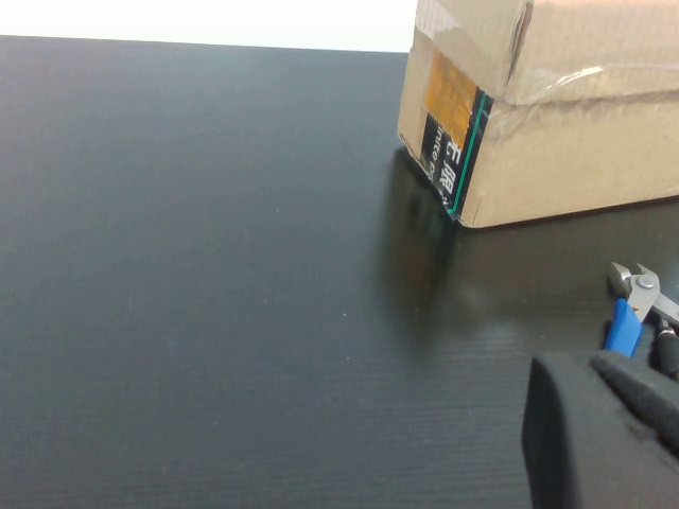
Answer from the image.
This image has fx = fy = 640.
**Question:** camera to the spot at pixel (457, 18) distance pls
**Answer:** 0.340 m

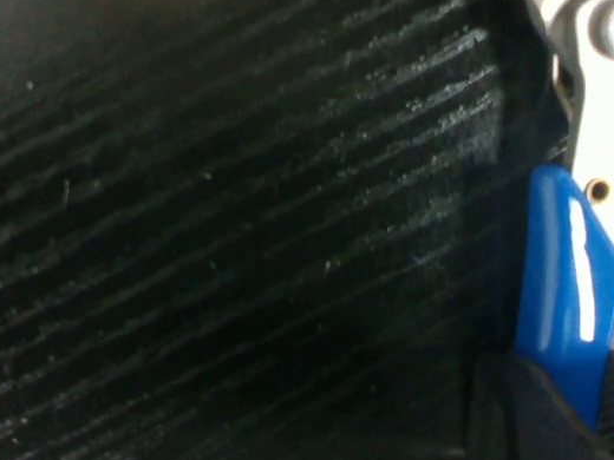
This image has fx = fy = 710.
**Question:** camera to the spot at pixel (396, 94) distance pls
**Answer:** 0.113 m

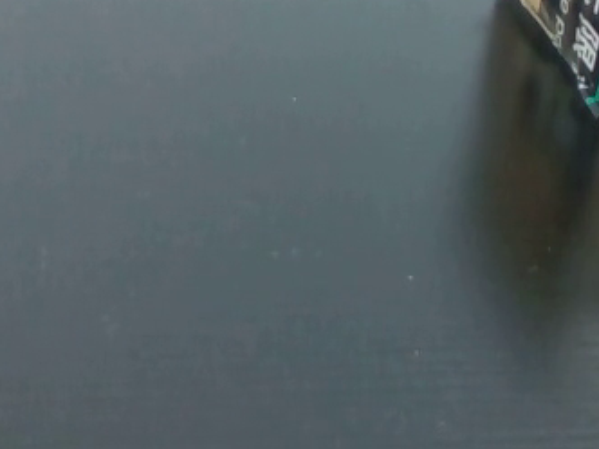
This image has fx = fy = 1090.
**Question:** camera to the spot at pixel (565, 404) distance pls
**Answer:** 0.288 m

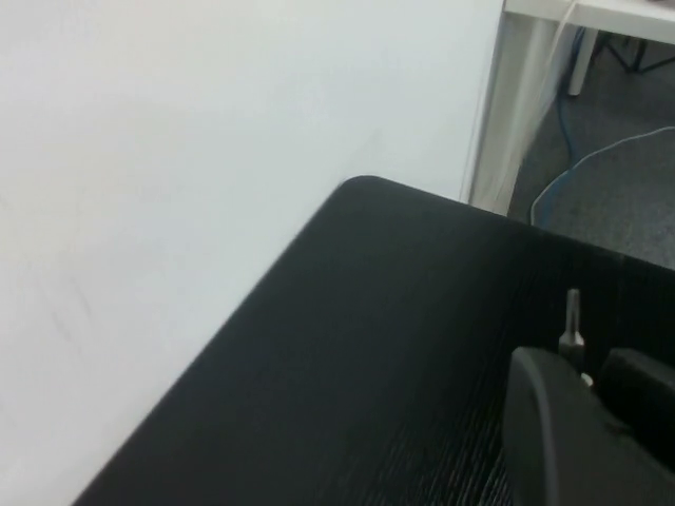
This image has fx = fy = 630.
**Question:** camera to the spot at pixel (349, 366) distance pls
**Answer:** 0.451 m

